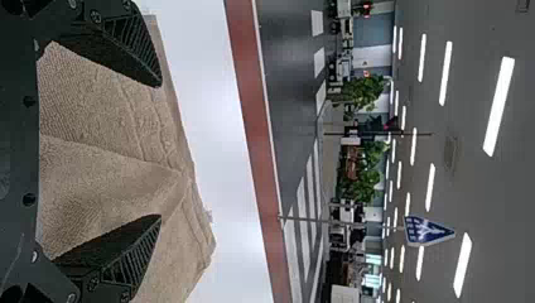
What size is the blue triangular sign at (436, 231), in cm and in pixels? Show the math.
Physical size ≈ 50.5 cm
Endpoints: (405, 231), (454, 231)
Size in the image = 454 - 405 = 49 px
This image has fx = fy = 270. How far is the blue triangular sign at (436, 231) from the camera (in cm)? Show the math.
Distance from the camera = focal length · physical size / size in the image = 270 · 50.5 / 49 = 278.3 cm
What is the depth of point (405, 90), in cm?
1023.2
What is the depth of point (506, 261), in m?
3.179
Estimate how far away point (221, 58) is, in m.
0.451
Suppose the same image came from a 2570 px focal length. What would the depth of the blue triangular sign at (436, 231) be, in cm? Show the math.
Distance from the camera = focal length · physical size / size in the image = 2570 · 50.5 / 49 = 2648.7 cm
